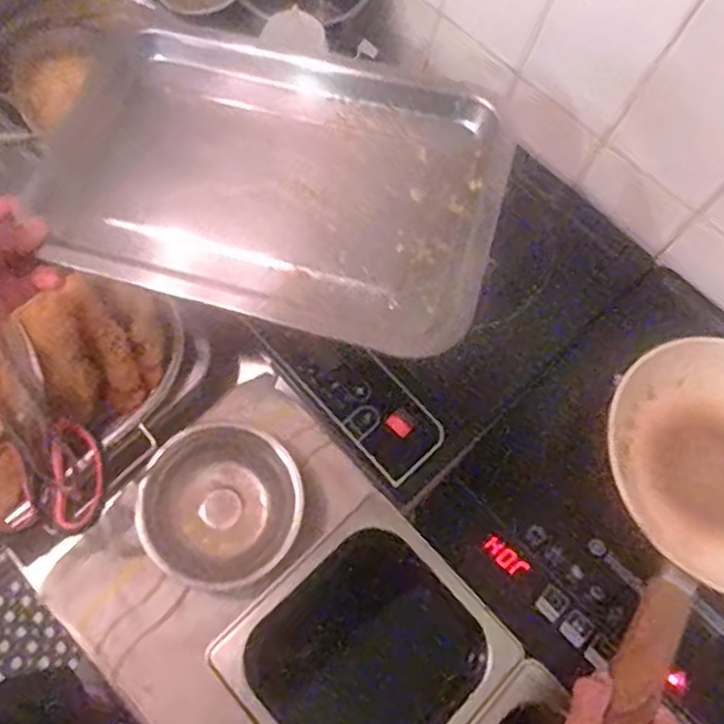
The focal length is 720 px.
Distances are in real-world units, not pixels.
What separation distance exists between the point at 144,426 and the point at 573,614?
368mm

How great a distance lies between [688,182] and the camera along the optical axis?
62.2 centimetres

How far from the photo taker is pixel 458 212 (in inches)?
19.28

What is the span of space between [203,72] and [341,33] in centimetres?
21.1

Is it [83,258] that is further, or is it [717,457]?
[717,457]

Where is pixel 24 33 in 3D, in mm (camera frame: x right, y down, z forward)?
(-334, -325, 667)

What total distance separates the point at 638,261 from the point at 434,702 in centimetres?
43.9

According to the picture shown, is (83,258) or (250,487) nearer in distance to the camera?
(83,258)

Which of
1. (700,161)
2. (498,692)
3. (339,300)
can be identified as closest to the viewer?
(339,300)

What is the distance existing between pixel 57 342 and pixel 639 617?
48.8 centimetres

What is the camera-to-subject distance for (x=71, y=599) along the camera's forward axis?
0.583 metres

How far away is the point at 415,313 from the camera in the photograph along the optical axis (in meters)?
0.469

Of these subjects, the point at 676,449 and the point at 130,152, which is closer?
the point at 130,152

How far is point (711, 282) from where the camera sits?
2.226 feet

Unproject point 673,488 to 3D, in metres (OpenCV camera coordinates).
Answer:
(0.250, 0.100, 0.605)

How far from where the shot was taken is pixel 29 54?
26.53 inches

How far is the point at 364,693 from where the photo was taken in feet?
1.771

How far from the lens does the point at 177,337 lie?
0.598 metres

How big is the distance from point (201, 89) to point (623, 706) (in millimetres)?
528

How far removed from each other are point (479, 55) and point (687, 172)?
0.755 ft

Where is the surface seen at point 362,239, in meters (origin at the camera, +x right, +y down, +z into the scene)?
(0.000, -0.086, 0.493)

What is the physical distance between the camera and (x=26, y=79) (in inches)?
26.70

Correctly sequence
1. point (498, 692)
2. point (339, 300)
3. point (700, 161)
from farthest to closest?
point (700, 161) > point (498, 692) > point (339, 300)
